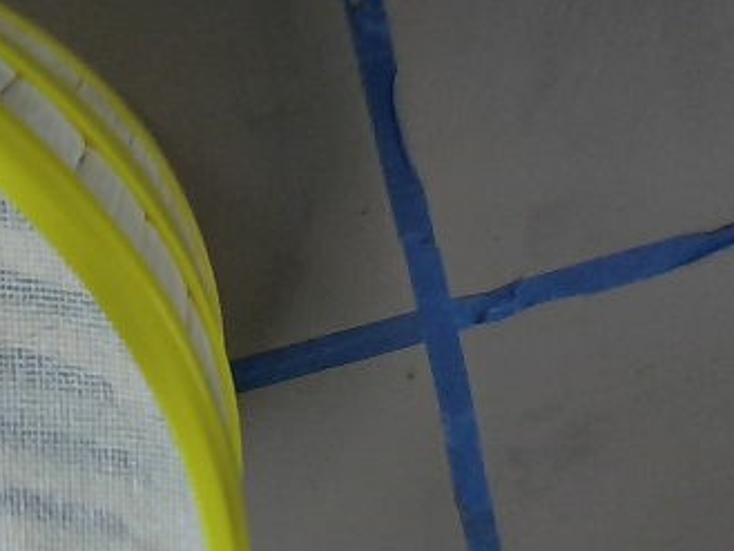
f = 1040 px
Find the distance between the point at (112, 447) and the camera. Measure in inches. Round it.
Around 8 in.

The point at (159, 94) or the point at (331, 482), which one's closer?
Should be the point at (159, 94).

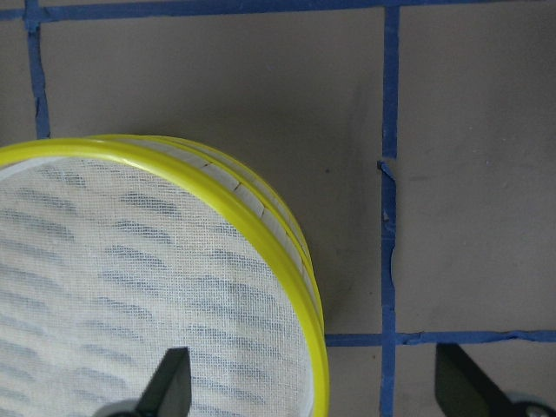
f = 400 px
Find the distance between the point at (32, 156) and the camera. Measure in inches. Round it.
Around 7 in.

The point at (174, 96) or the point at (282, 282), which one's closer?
Should be the point at (282, 282).

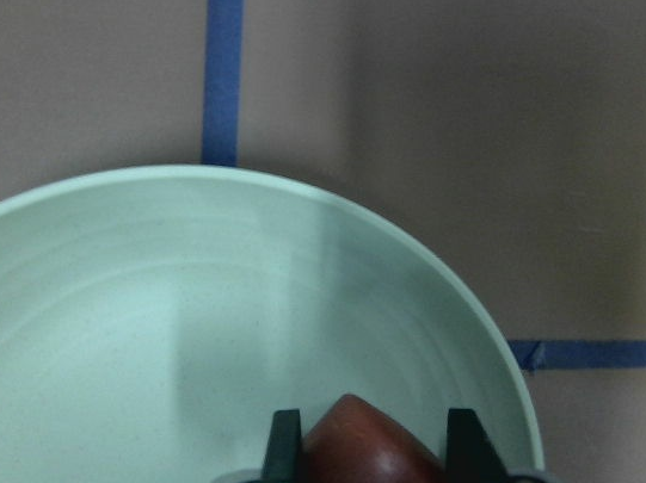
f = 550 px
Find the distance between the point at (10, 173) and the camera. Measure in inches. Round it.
Around 6 in.

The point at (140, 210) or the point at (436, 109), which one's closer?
Should be the point at (140, 210).

